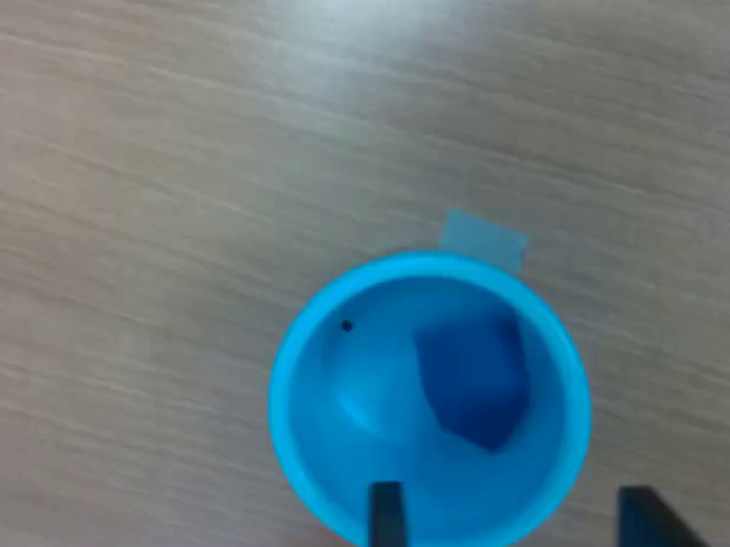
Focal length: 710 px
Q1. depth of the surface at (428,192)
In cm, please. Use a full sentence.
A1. The distance between the lens and the surface at (428,192) is 28.3 cm.

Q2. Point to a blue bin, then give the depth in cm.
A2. (346,460), 26.2 cm

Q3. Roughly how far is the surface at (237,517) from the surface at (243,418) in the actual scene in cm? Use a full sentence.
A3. Measured in 3D, the distance from the surface at (237,517) to the surface at (243,418) is 4.5 cm.

